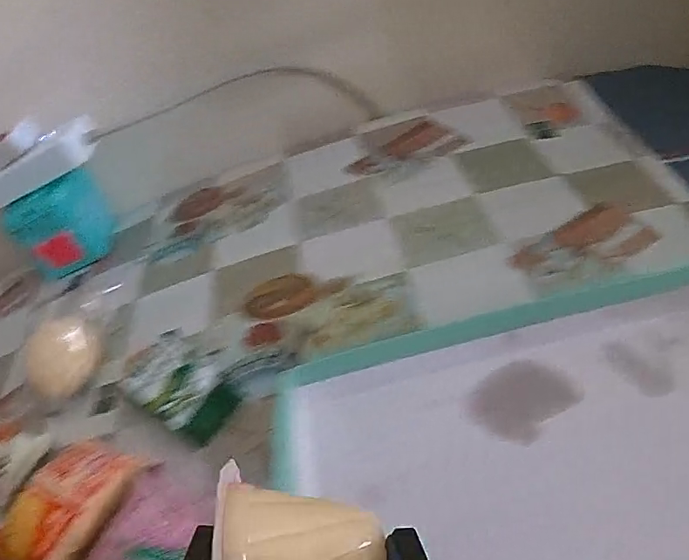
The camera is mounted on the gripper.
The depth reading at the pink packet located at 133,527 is 21 cm.
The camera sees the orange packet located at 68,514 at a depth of 22 cm.
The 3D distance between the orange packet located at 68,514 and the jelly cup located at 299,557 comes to 18 cm.
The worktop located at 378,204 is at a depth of 40 cm.
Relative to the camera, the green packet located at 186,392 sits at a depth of 28 cm.
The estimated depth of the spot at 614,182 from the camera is 35 cm.
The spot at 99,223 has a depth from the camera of 47 cm.
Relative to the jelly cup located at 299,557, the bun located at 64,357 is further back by 23 cm.
